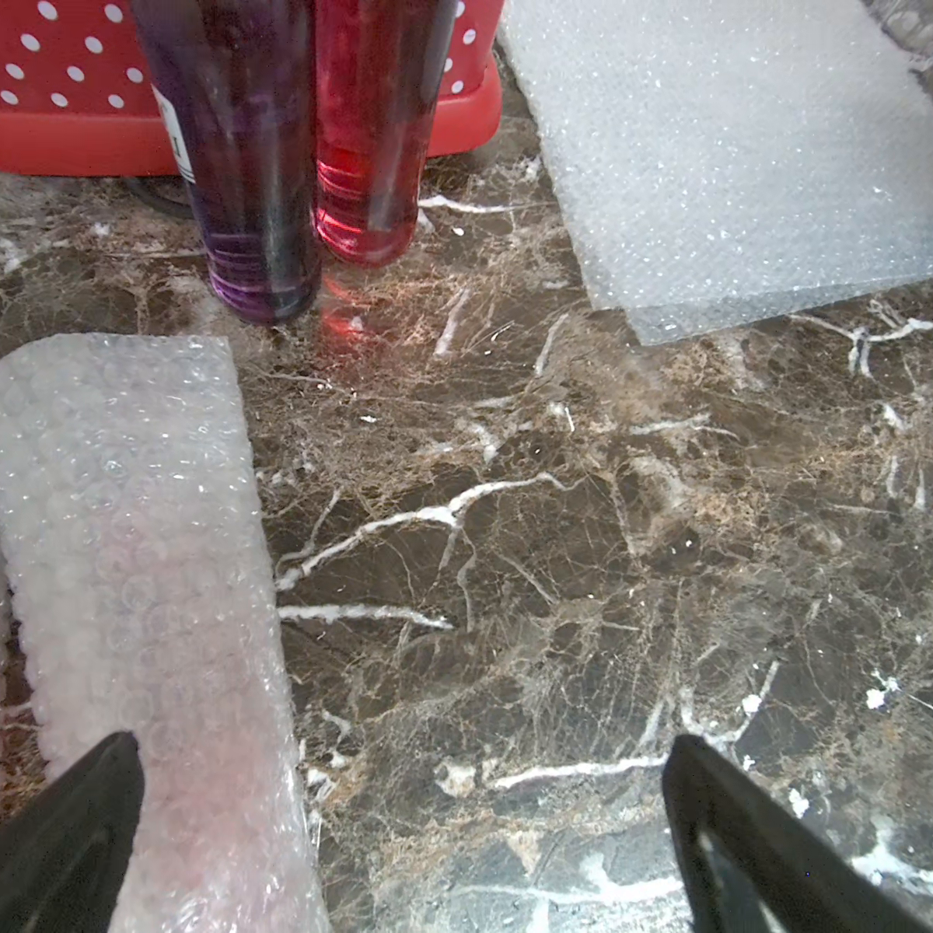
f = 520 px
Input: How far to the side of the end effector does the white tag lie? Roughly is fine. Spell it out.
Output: left: seven centimetres
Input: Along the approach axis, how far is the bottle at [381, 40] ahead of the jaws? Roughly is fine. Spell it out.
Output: sixteen centimetres
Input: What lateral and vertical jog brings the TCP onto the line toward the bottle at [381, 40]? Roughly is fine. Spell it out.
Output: left: one centimetre; up: thirteen centimetres
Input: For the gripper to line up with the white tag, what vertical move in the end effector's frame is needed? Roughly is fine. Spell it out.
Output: up: eleven centimetres
